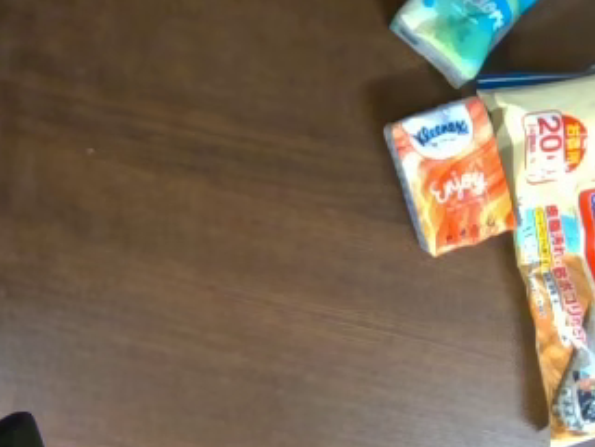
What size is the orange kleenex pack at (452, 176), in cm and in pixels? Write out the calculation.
True size ~ 7.6 cm
Edge pixels: (431, 109), (474, 244)
Size in pixels = sqrt((474 - 431)**2 + (244 - 109)**2) = 142 px
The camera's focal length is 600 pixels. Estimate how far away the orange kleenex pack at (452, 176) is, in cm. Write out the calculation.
Distance = focal length * true size / size in pixels = 600 * 7.6 / 142 = 32.1 cm
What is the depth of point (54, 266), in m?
0.33
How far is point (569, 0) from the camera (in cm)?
34.9
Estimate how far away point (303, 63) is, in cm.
33.5
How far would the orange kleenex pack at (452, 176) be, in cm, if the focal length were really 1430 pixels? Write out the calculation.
Distance = focal length * true size / size in pixels = 1430 * 7.6 / 142 = 76.5 cm
